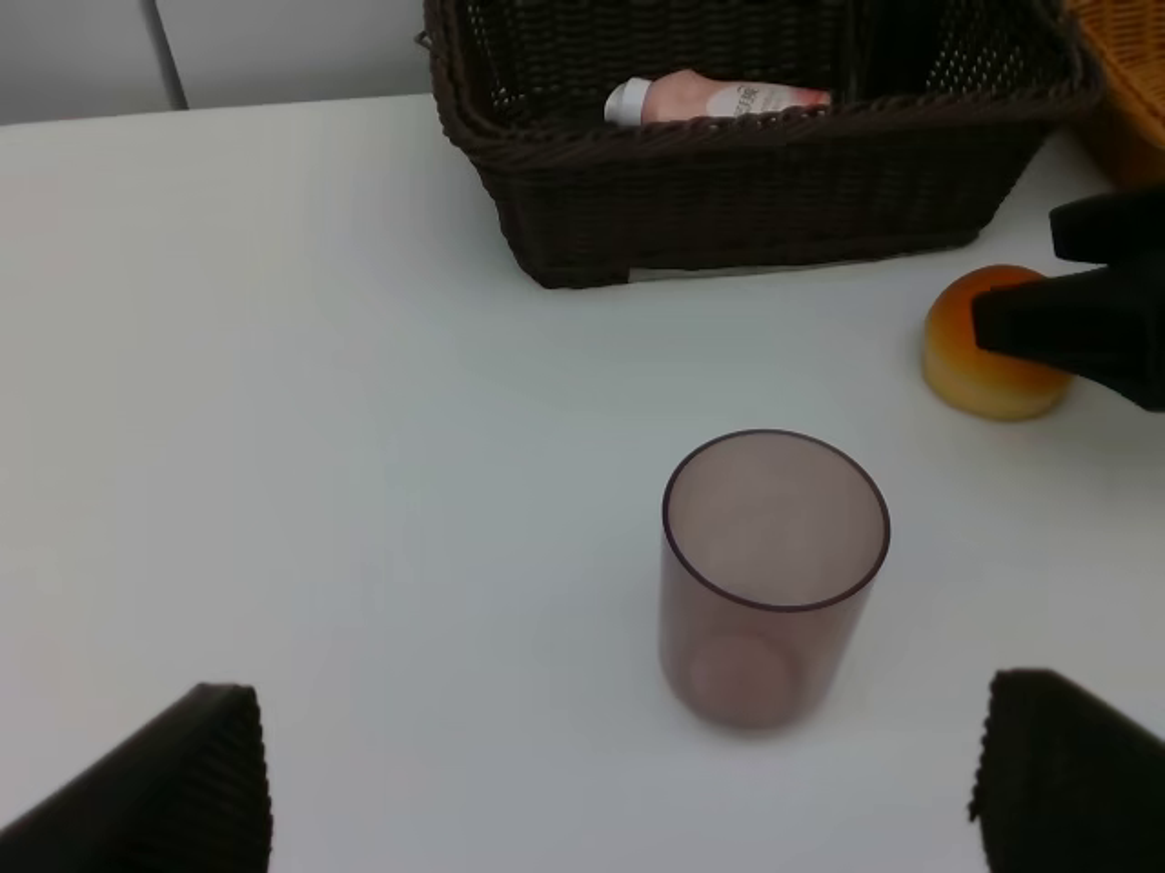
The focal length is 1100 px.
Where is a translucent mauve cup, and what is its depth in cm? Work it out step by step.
Position in the image: (774, 519)
Edge pixels: (772, 727), (778, 432)
Apparent span = √((778 − 772)² + (727 − 432)²) = 295 px
Real span ≈ 10.1 cm
Depth = focal length × real span ÷ apparent span = 1100 × 10.1 ÷ 295 = 37.7 cm
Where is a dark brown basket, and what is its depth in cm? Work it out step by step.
Position in the image: (907, 171)
Edge pixels: (454, 143), (1040, 143)
Apparent span = 1040 − 454 = 586 px
Real span ≈ 25.3 cm
Depth = focal length × real span ÷ apparent span = 1100 × 25.3 ÷ 586 = 47.5 cm
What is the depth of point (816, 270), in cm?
54.8
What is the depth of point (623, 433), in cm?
48.0
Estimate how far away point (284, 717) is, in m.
0.396
